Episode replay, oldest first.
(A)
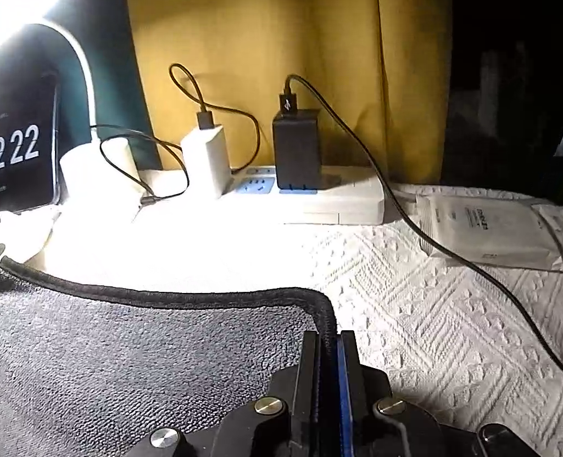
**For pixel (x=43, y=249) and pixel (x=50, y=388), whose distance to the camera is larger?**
pixel (x=43, y=249)

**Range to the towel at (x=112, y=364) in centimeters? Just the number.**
14.4

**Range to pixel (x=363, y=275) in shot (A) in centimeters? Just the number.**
24.2

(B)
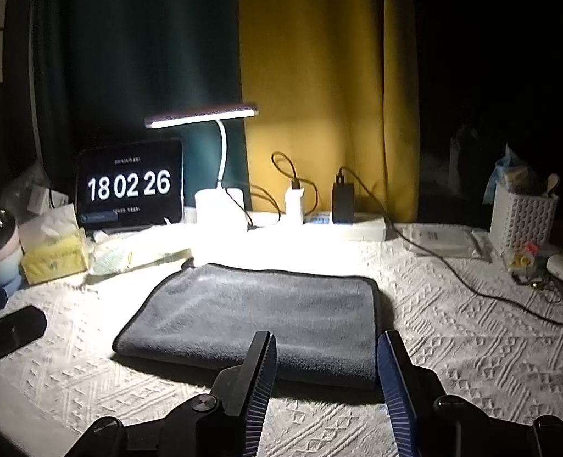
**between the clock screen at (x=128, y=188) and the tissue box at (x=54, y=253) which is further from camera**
clock screen

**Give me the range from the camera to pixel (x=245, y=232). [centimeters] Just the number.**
62.8

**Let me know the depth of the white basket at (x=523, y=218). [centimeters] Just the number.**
45.1

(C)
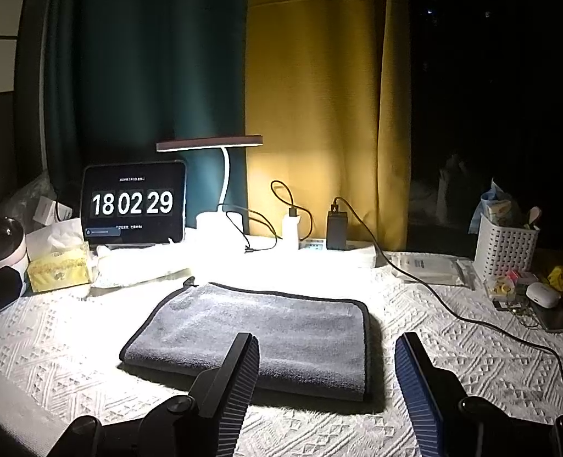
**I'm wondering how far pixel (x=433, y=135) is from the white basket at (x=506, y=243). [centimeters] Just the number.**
24.5

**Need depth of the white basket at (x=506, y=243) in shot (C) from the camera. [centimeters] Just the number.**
49.6

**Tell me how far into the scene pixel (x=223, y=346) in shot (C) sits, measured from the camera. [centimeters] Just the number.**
39.2

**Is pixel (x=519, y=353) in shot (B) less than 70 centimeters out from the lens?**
Yes.

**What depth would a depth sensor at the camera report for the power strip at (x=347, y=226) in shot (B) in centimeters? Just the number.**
58.4

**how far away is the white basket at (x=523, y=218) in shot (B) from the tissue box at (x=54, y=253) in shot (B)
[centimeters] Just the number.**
77.9

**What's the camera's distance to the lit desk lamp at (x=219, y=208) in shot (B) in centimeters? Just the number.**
61.5

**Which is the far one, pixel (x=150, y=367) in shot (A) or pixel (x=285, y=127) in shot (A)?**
pixel (x=285, y=127) in shot (A)

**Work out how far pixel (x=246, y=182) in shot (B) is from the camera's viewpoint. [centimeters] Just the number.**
68.3

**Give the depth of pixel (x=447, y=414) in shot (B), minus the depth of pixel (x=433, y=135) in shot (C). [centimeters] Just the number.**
-51.7

